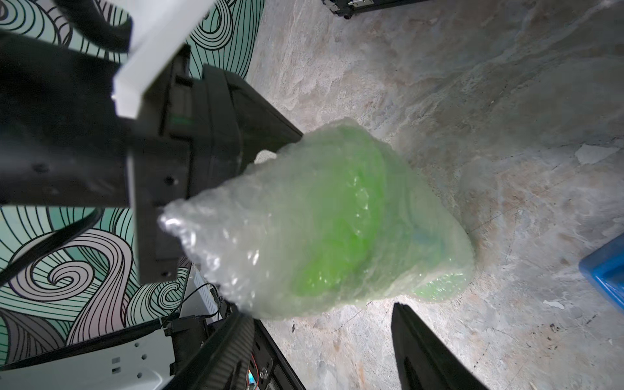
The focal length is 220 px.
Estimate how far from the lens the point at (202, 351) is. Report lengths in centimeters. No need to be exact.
Looks like 7 cm.

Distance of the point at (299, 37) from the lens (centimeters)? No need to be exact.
Around 39 cm.

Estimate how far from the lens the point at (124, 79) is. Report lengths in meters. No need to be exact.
That's 0.06 m.

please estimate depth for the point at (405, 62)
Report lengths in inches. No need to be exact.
I'd say 10 in.

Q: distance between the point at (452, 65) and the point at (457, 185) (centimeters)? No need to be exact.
About 12 cm.

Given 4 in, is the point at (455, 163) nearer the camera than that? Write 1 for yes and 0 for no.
0

